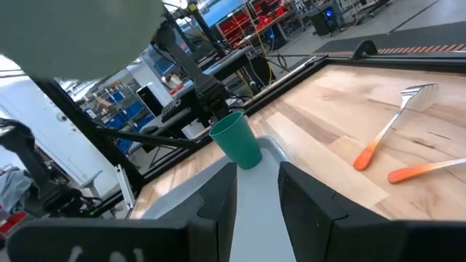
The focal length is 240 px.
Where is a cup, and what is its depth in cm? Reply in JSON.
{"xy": [230, 133], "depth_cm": 45.2}
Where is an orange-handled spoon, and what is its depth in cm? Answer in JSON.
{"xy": [403, 174], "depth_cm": 27.3}
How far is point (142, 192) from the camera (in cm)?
79.7
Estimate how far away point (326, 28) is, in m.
5.21
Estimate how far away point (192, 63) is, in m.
0.73
